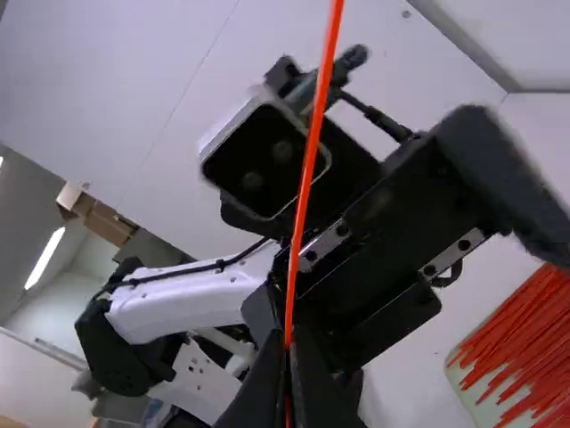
Relative to the camera, point (x=251, y=77) sits at a depth of 766 millimeters.
The depth of point (x=64, y=38) is 729 millimeters.
Measured from the camera, point (x=22, y=236) is 3349 millimeters away.
From the lens, point (x=69, y=415) is about 3553 millimeters away.
Along the camera's viewing axis, point (x=78, y=50) is 736 millimeters out.
Checking point (x=453, y=358) against point (x=356, y=230), the farther from the camera turns out to be point (x=453, y=358).
